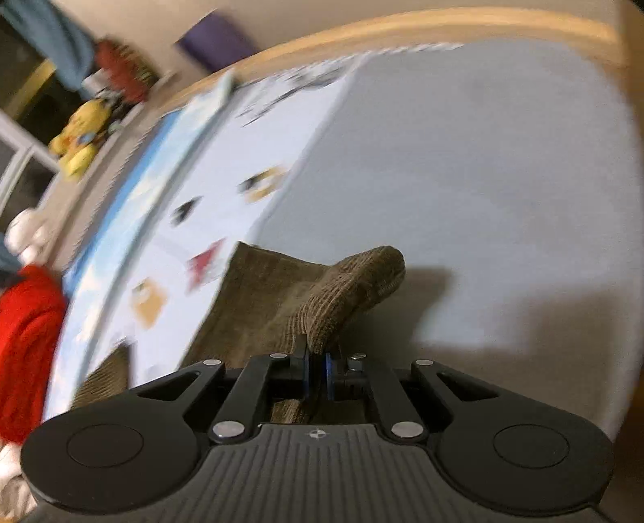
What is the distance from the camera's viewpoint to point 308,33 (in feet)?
2.669

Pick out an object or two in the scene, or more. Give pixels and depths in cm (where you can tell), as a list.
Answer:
- yellow plush toy [82,136]: 92.4 cm
- red blanket [26,342]

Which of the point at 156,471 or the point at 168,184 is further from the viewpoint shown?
the point at 168,184

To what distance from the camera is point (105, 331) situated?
0.480m

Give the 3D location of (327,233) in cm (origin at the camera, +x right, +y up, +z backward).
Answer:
(0.5, 2.7, -28.7)

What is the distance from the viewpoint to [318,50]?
458mm

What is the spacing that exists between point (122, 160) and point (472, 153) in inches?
51.29

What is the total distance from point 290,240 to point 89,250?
2.865 ft

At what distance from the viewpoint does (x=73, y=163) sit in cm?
89.3

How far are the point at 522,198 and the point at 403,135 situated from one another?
144 millimetres

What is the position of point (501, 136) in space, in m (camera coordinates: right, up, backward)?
(0.168, 0.119, -0.233)

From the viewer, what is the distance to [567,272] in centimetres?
16.3

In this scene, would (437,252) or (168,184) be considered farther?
(168,184)

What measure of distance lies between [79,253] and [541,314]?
1284 millimetres

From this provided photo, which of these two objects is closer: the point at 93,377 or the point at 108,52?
the point at 93,377

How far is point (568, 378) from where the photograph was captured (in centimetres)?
13.1

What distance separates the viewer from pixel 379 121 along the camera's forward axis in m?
0.323

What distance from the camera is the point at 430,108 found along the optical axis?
0.291 meters
